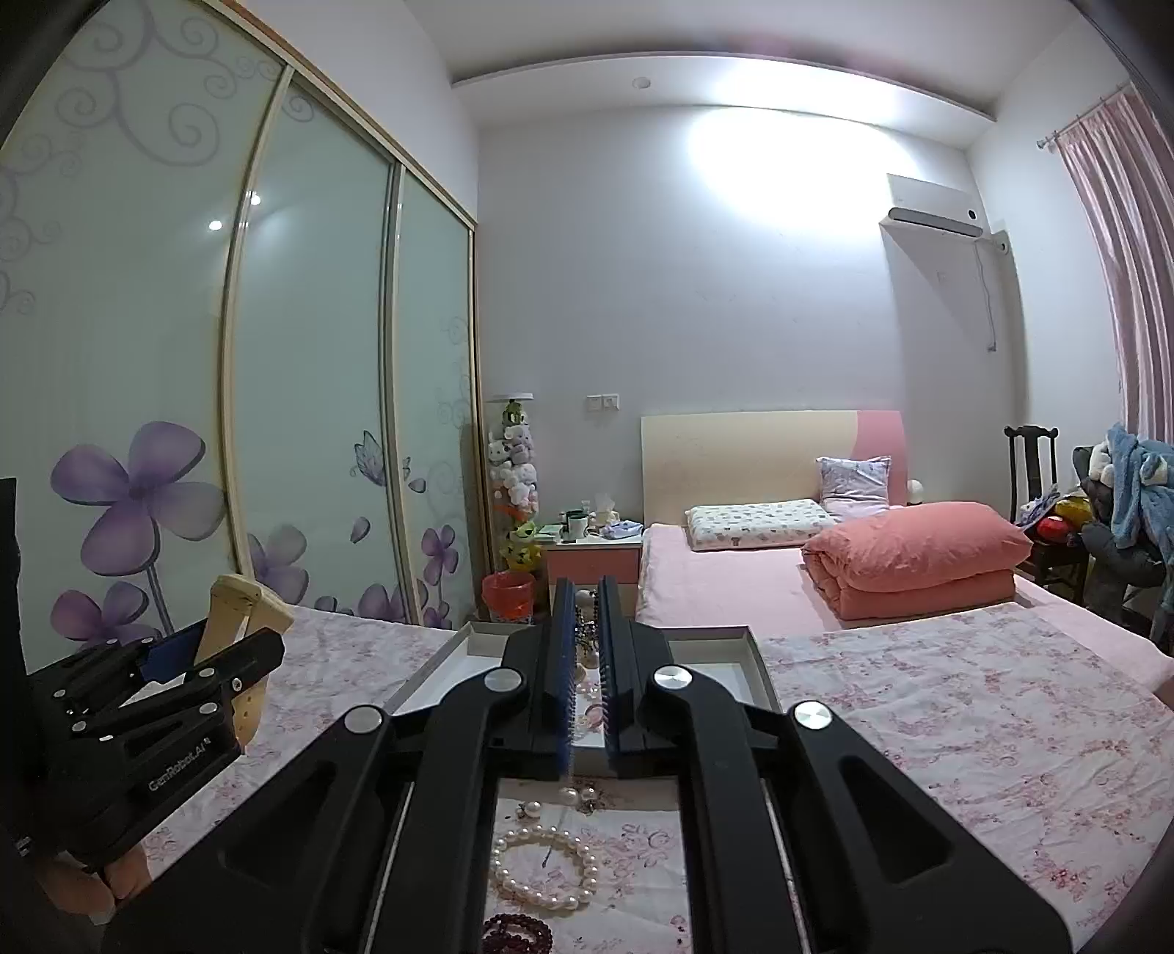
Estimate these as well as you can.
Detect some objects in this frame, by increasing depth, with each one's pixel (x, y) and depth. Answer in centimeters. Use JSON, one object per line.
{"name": "white tray", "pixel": [730, 656], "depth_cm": 44.5}
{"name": "pink folded quilt", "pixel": [946, 556], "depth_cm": 95.5}
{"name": "white patterned pillow", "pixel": [790, 522], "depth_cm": 180.8}
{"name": "white patterned pillow", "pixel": [850, 489], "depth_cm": 198.4}
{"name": "red trash bin", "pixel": [508, 596], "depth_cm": 205.5}
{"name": "nightstand", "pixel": [586, 561], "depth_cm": 207.9}

